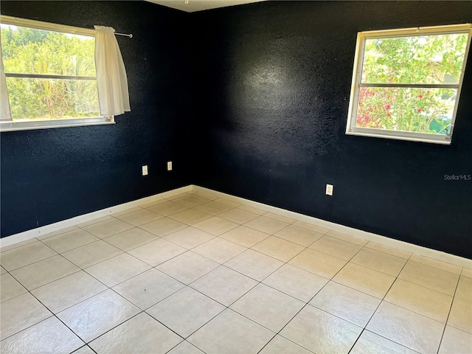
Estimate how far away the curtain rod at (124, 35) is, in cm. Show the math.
Endpoints: (114, 34), (133, 36)
Actual span ≈ 20.6 cm
Apparent span = √((133 - 114)² + (36 - 34)²) = 19 px
Focal length ≈ 300 px
Distance from the camera = focal length × actual span / apparent span = 300 × 20.6 / 19 = 325.3 cm
